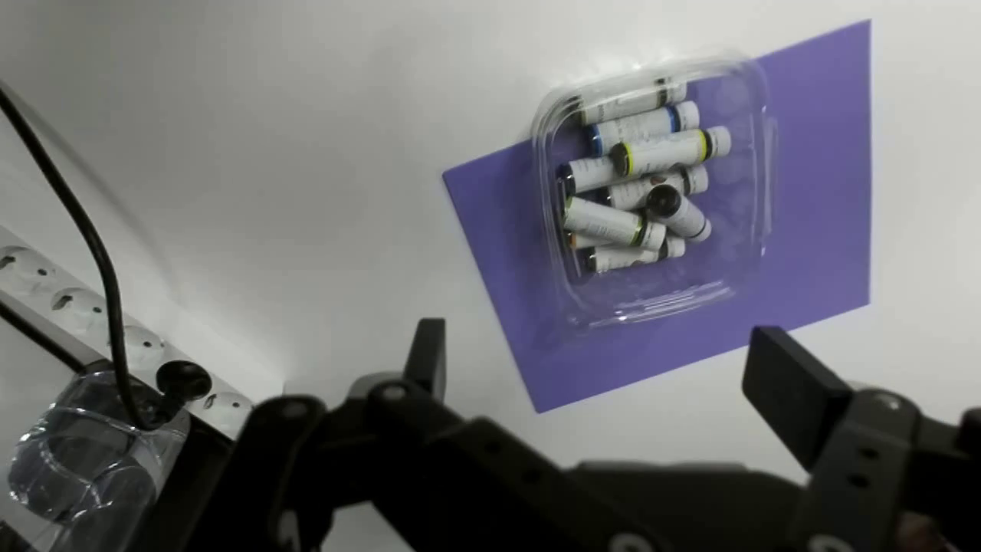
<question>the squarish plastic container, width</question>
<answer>approximately 18.9cm</answer>
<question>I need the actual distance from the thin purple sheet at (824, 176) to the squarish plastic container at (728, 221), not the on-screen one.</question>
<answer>approximately 8.4cm</answer>
